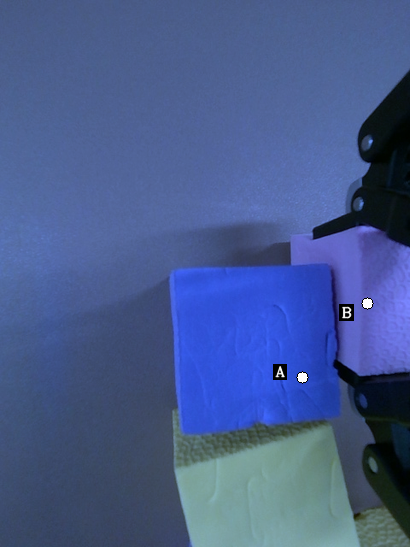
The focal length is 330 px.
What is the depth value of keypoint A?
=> 12.1 cm
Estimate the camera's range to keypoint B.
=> 11.1 cm
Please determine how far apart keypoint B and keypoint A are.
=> 3.5 cm
